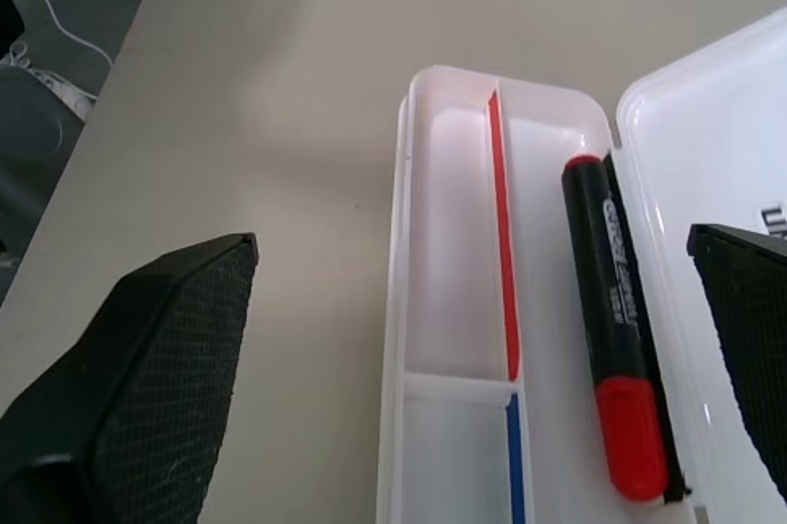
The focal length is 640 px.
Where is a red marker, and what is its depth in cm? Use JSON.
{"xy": [630, 422], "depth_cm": 20.5}
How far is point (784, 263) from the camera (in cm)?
7.8
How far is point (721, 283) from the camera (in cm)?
9.4
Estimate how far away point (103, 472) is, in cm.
5.5
